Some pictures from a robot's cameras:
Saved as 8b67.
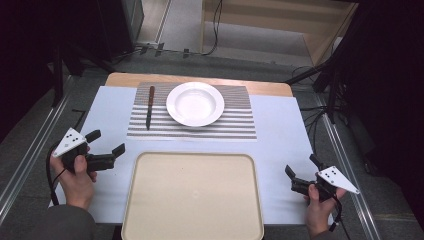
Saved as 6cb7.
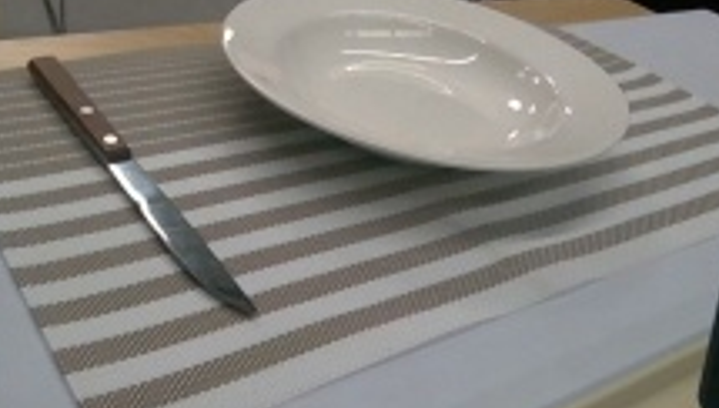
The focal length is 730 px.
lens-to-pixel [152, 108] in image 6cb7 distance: 369 mm.
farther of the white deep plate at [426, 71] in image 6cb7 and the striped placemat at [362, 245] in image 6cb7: The white deep plate.
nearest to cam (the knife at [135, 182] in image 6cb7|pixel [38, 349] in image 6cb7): Pixel [38, 349] in image 6cb7.
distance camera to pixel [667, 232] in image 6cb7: 371 mm.
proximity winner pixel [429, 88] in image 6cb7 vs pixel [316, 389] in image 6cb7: Pixel [316, 389] in image 6cb7.
